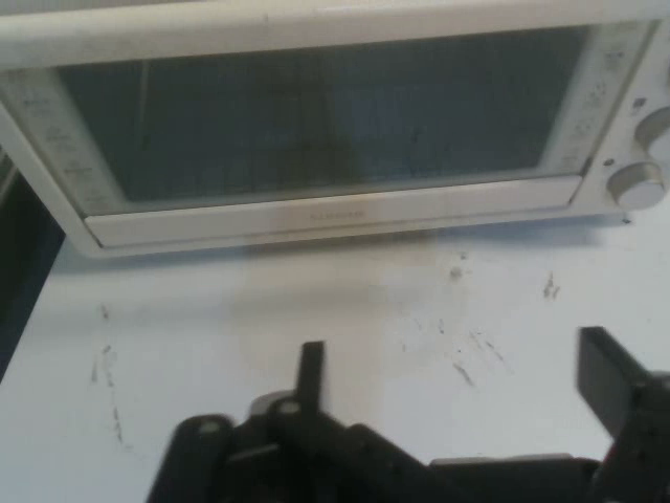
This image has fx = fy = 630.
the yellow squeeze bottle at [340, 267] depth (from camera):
not visible
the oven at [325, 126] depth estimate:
40.4 centimeters
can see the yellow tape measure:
no
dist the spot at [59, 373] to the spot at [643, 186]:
45.7 centimeters
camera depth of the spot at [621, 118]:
41.5 centimeters
